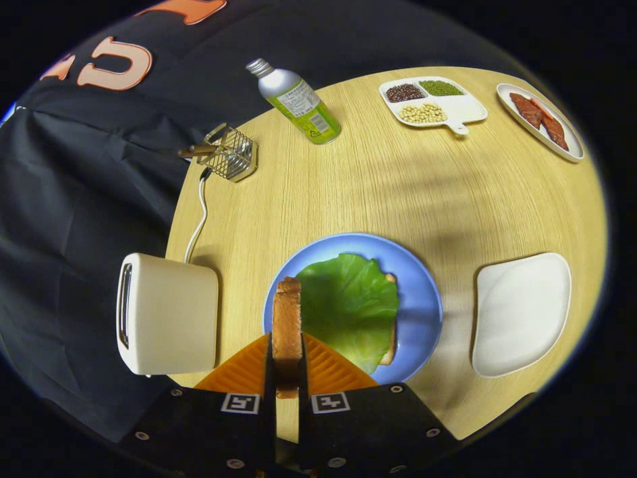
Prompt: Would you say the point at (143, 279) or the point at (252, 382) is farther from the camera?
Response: the point at (143, 279)

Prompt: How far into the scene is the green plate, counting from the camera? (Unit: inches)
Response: This image doesn't seem to have a green plate in it.

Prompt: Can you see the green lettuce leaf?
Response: yes

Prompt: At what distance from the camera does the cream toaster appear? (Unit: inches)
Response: 9.4 in

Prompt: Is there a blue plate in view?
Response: yes

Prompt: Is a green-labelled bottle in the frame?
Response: yes

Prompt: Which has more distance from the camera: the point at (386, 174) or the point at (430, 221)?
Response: the point at (386, 174)

